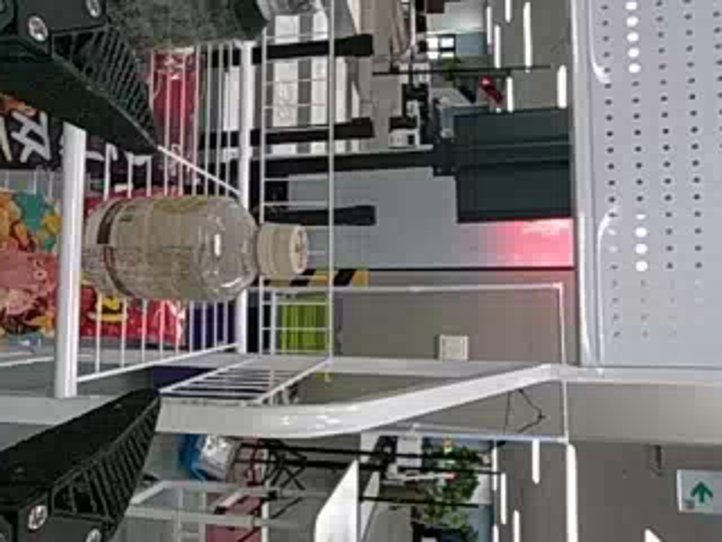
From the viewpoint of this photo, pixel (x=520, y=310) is 2.04 m away.
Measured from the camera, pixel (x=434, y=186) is 2.21 m away.
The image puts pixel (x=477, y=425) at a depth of 2.02 m.
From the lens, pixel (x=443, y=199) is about 2.19 m away.
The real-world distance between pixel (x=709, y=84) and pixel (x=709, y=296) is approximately 0.20 m.
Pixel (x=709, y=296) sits 0.45 m from the camera.
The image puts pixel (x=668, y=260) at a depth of 0.46 m.
